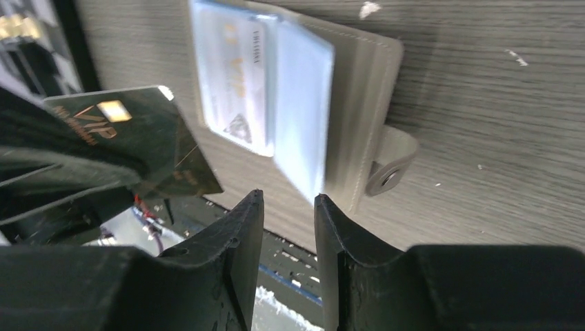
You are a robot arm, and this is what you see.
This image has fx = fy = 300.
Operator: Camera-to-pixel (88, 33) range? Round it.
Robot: 31 centimetres
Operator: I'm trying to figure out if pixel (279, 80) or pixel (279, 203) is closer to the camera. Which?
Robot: pixel (279, 80)
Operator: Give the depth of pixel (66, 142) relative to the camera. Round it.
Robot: 14 centimetres
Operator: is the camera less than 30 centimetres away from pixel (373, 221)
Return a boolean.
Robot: true
